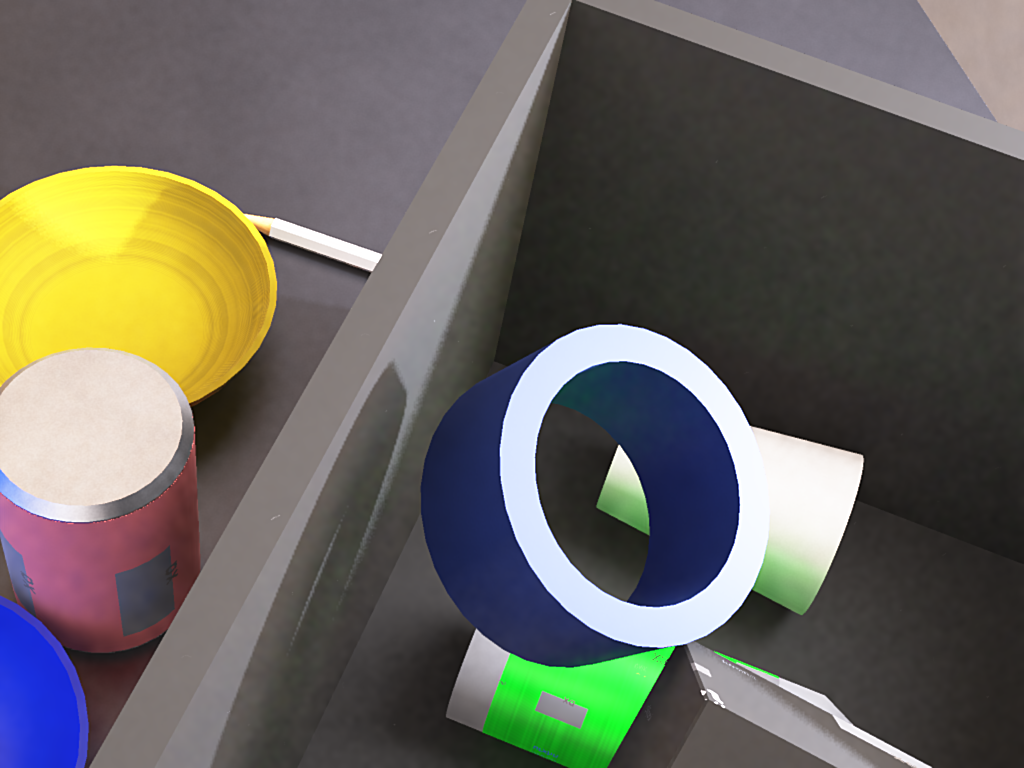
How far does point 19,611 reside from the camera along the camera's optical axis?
595mm

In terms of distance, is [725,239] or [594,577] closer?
[725,239]

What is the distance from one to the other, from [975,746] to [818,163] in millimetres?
255

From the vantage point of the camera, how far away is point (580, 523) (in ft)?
2.257

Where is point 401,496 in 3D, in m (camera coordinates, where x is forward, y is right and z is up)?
(0.607, -0.042, -0.043)

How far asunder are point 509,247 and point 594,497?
0.410ft

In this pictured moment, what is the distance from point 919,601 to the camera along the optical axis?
689mm

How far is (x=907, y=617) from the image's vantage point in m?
0.683

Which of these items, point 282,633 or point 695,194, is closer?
point 282,633

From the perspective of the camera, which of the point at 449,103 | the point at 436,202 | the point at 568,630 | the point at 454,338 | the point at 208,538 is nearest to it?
the point at 568,630

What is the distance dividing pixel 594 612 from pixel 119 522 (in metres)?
0.184

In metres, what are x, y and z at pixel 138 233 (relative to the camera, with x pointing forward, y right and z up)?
(0.736, -0.173, 0.070)

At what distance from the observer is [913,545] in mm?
705

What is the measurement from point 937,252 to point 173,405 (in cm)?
28.5

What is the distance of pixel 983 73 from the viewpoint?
1.902 m

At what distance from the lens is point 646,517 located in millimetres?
649

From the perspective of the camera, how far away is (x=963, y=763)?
64.7 cm

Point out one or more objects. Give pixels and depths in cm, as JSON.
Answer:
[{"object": "bowl", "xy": [133, 274], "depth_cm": 73.1}, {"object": "can", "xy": [98, 497], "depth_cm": 54.2}]
